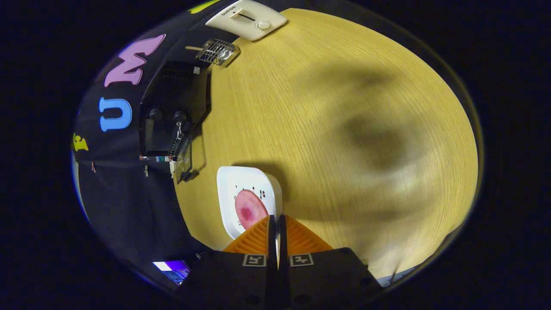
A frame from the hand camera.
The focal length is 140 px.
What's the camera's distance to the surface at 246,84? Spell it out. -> twenty-three centimetres
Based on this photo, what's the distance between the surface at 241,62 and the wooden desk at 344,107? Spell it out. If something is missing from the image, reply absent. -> twenty-nine centimetres
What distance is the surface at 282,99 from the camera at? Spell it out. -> eighteen centimetres
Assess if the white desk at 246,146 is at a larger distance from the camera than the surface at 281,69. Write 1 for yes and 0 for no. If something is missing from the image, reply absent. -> absent
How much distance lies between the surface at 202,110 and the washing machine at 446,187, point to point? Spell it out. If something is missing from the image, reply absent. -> absent
